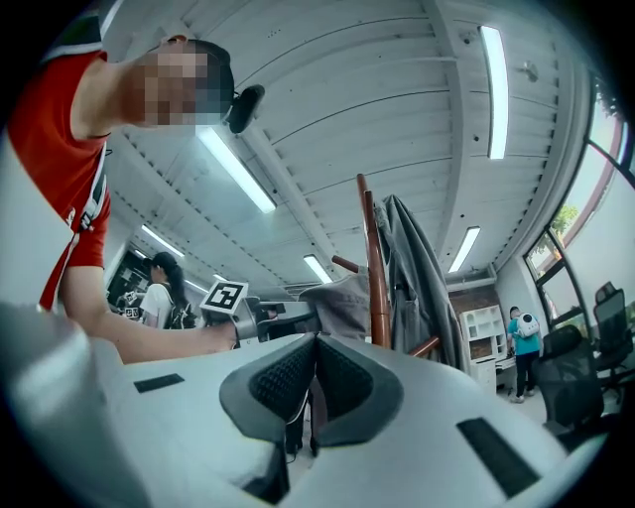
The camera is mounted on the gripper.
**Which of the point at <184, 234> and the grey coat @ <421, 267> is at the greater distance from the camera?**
It's the point at <184, 234>.

